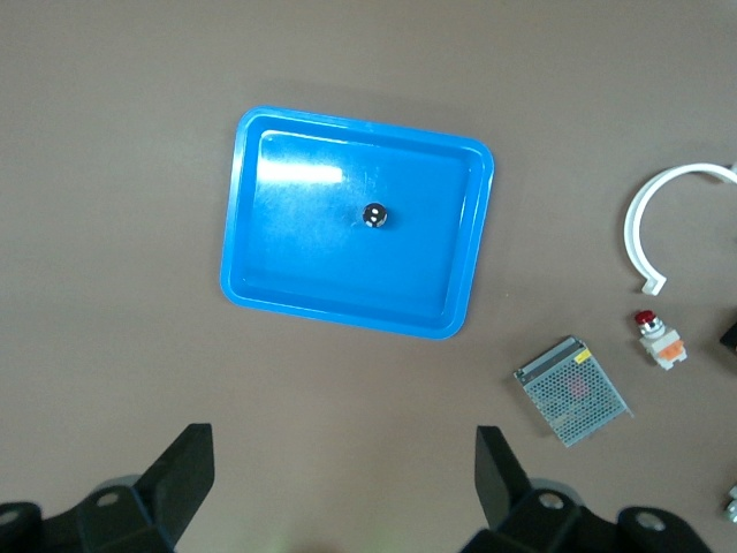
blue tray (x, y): column 347, row 300
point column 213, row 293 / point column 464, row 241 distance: 35.7 centimeters
